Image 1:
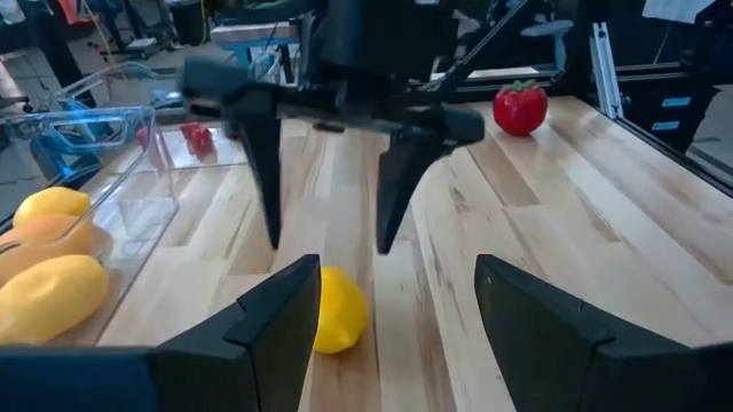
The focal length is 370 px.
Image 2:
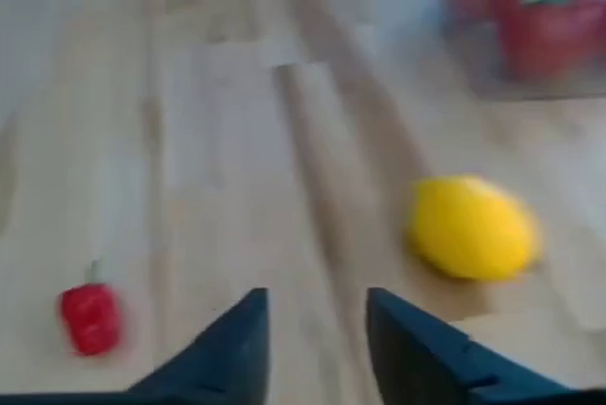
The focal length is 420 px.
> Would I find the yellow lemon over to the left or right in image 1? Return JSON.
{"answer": "left"}
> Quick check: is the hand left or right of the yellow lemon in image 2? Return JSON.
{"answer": "left"}
